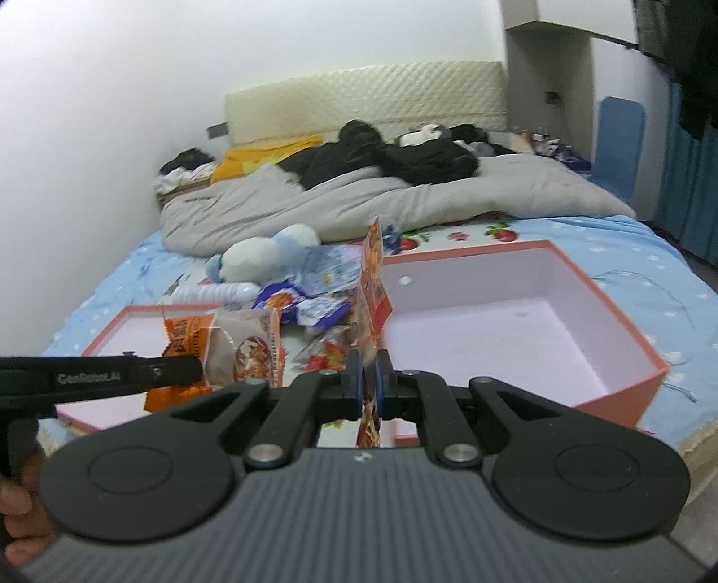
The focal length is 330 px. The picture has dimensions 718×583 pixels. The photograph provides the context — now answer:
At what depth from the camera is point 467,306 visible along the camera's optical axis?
22.99 inches

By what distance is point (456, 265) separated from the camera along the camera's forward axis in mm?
549

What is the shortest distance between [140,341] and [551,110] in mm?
2467

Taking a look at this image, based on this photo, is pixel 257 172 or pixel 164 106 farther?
pixel 164 106

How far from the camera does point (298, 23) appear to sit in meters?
1.662

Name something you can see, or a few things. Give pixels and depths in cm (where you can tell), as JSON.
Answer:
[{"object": "red-labelled tofu-strip packet", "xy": [373, 287]}, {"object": "deep pink box", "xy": [624, 328], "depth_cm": 32.2}]

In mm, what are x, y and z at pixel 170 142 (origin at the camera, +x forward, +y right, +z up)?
(1942, -1393, 967)

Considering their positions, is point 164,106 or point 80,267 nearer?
point 80,267

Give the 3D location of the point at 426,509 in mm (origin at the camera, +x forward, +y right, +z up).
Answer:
(41, 9, -36)

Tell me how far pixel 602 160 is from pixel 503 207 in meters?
1.262

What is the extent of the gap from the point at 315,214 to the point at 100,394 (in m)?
0.784

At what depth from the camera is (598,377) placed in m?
0.381

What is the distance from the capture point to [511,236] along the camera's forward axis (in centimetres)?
78.6

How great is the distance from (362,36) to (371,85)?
363 millimetres

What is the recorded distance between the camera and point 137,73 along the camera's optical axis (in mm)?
1450

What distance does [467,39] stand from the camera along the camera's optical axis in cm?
167.5

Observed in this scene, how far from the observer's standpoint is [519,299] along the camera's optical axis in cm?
57.6

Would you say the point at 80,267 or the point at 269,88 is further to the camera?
the point at 269,88
